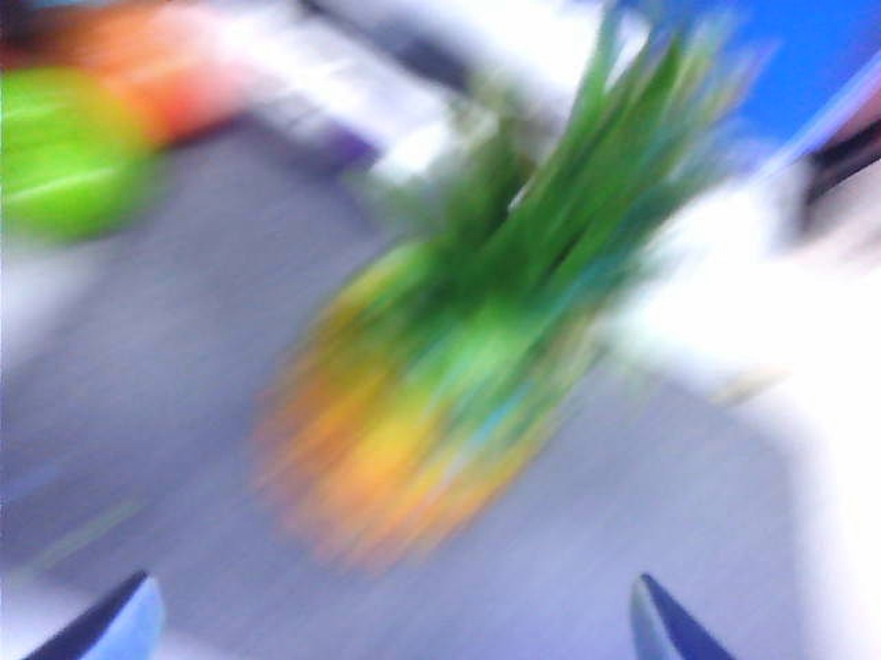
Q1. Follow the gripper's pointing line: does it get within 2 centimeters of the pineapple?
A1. nope

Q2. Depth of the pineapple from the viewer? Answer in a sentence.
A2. By my estimate, the pineapple is 20.7 centimeters from the camera.

